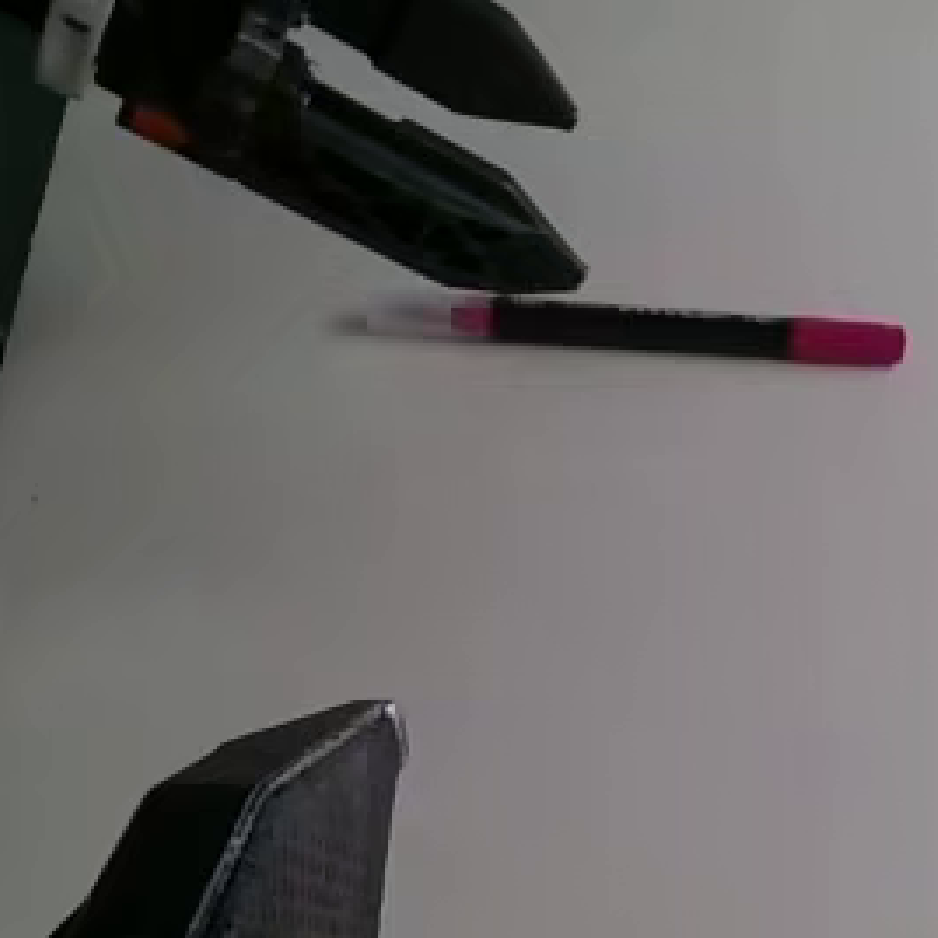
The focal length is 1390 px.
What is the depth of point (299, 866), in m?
0.078
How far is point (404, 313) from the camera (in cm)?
36.9
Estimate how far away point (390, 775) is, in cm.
9.9
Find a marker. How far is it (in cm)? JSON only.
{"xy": [831, 341], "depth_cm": 37.4}
